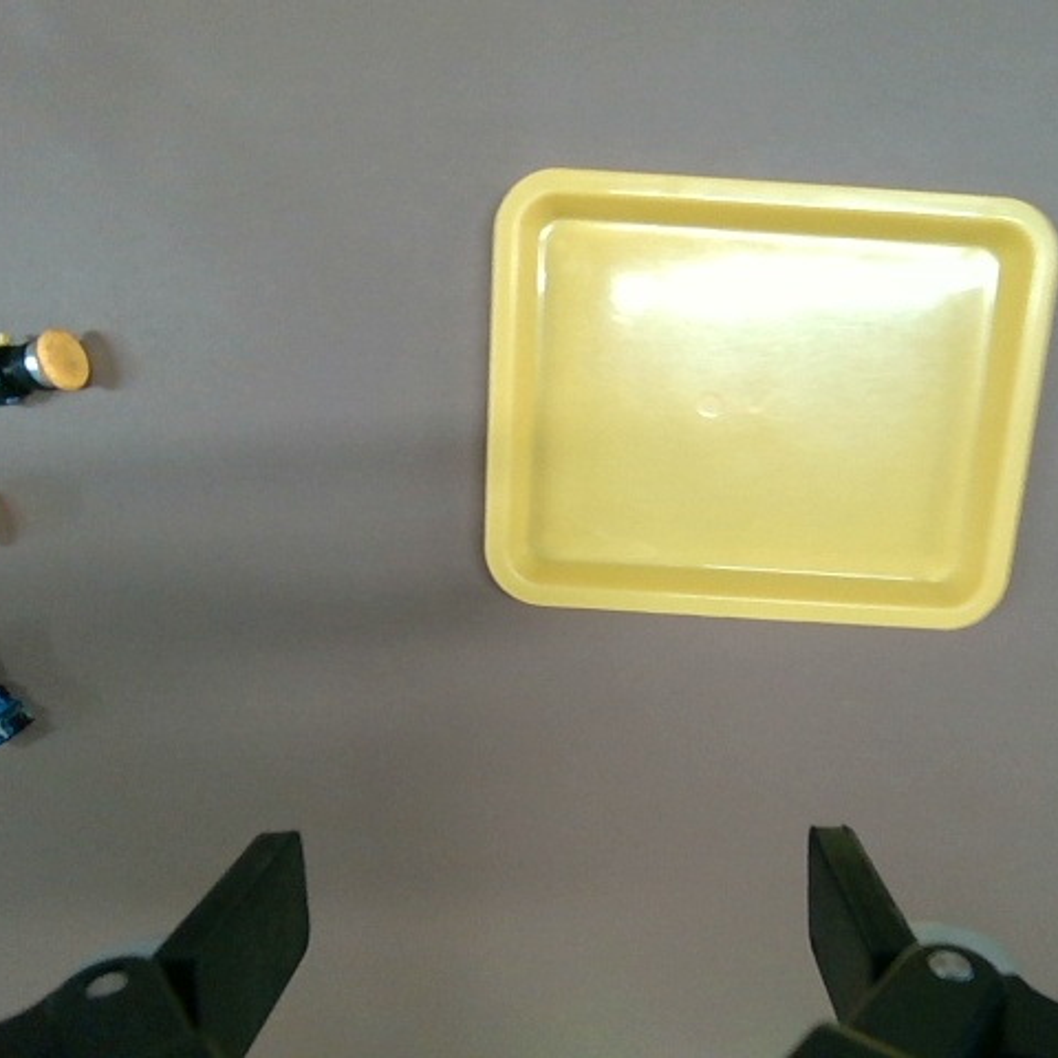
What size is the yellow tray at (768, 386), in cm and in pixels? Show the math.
True size ≈ 33.1 cm
Opposite edges: (492, 383), (1031, 417)
Size in pixels = √((1031 - 492)² + (417 - 383)²) = 540 px
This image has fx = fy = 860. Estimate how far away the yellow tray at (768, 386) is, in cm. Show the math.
Depth = focal length × true size / size in pixels = 860 × 33.1 / 540 = 52.7 cm
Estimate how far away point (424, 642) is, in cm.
57.9
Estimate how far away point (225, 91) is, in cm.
50.9
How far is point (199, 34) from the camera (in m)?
0.50
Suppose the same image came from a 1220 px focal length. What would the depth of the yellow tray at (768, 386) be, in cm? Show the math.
Depth = focal length × true size / size in pixels = 1220 × 33.1 / 540 = 74.8 cm
